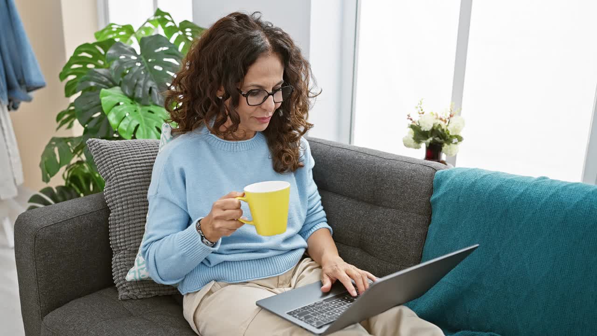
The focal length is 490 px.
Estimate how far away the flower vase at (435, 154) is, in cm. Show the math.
Endpoints: (427, 144), (445, 163)
Actual span ≈ 10.5 cm
Apparent span = √((445 − 427)² + (163 − 144)²) = 26 px
Distance from the camera = focal length × actual span ÷ apparent span = 490 × 10.5 ÷ 26 = 197.9 cm
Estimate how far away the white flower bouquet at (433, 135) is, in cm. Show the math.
Endpoints: (407, 126), (463, 139)
Actual span ≈ 22.3 cm
Apparent span = √((463 − 407)² + (139 − 126)²) = 57 px
Distance from the camera = focal length × actual span ÷ apparent span = 490 × 22.3 ÷ 57 = 191.7 cm
